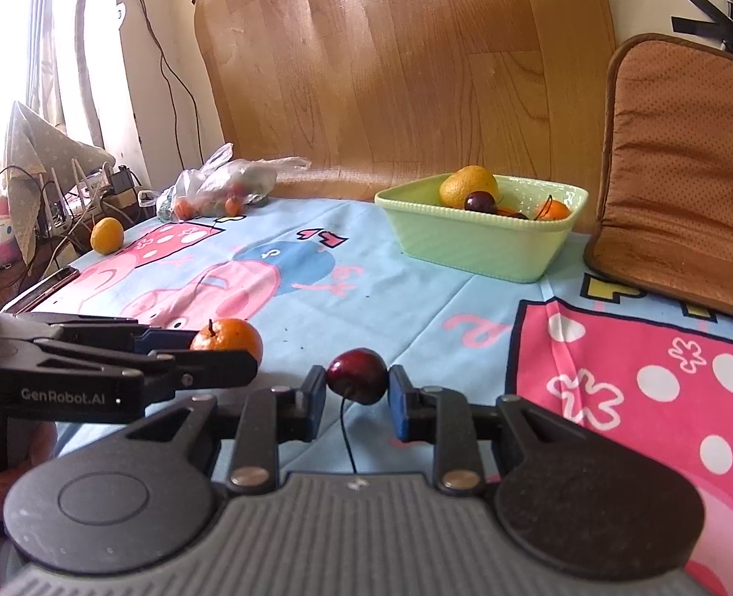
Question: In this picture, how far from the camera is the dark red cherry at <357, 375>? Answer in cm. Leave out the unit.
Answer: 13.8

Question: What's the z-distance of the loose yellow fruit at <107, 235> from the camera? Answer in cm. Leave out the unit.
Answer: 48.0

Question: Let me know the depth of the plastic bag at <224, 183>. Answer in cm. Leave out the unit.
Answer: 52.3

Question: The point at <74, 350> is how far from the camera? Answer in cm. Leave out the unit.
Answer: 11.2

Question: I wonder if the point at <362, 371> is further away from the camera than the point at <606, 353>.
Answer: no

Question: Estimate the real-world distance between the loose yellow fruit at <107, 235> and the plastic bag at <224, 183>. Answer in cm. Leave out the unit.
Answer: 22.8

